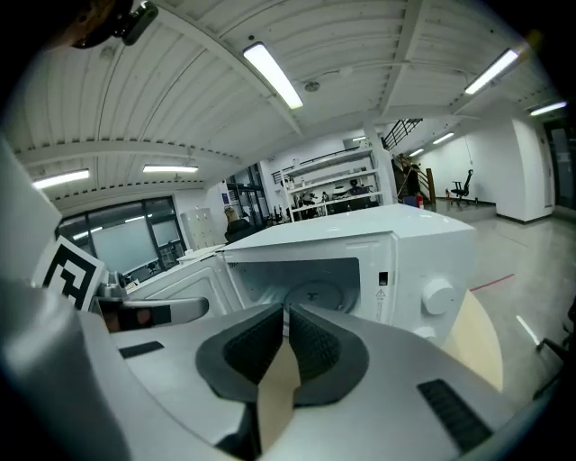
**How far away from the viewer does the spot at pixel (158, 225) sit in feet? A rough figure will do. Digits only.**
11

**Camera distance of the spot at pixel (224, 166) in feet? A rough figure will do. Digits only.**
12

**For this image, is the spot at pixel (383, 176) less than 3 feet away from the camera? (yes/no)**
no

**Verify: the spot at pixel (257, 259) has smaller depth from the camera than the spot at pixel (302, 166). (yes/no)**
yes

**What distance is there between the spot at pixel (158, 225) and the spot at pixel (336, 131) in feet? A rough figure will do. Digits only.**
18

**How far off is the spot at pixel (222, 280) from whoever took this picture in feet? A rough figure will do. Digits only.**
1

